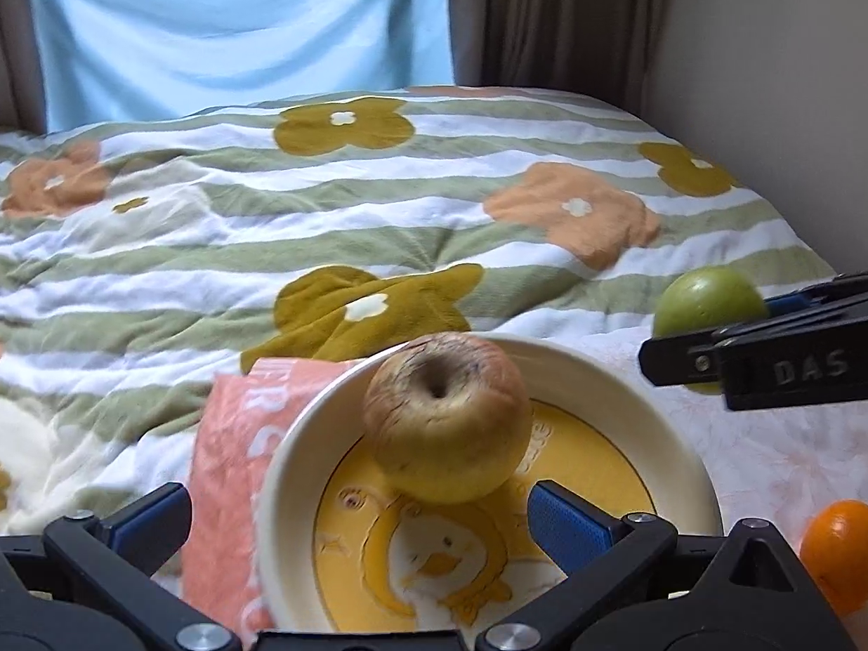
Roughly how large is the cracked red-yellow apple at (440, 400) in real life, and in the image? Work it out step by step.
Real size ≈ 7.1 cm
Opposite edges: (415, 340), (481, 496)
Apparent size = √((481 - 415)² + (496 - 340)²) = 169 px
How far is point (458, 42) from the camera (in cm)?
119.1
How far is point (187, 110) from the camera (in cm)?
124.9
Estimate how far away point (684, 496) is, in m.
0.202
